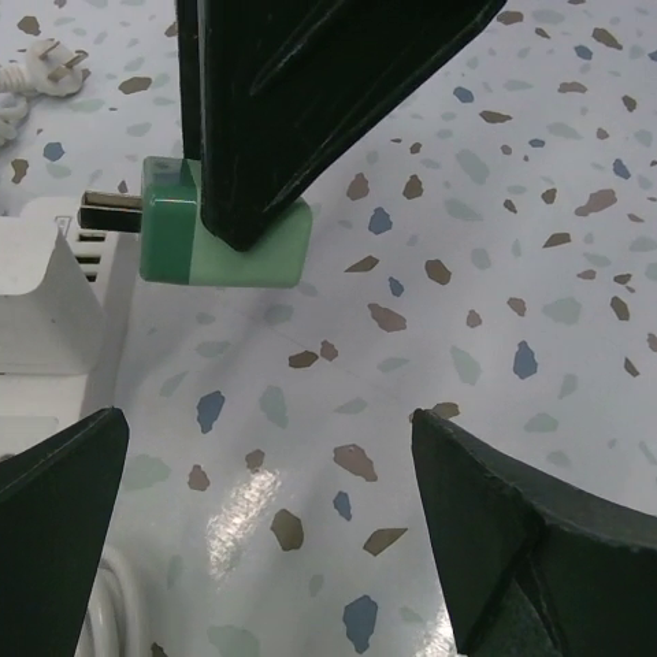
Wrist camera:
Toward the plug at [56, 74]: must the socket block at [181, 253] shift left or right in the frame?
left
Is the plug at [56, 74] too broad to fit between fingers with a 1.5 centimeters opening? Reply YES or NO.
YES
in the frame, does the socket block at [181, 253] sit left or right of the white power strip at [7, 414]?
right
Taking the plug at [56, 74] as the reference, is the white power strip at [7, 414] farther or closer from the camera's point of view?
closer
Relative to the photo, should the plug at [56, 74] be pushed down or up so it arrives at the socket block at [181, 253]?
down
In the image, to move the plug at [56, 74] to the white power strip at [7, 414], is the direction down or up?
down
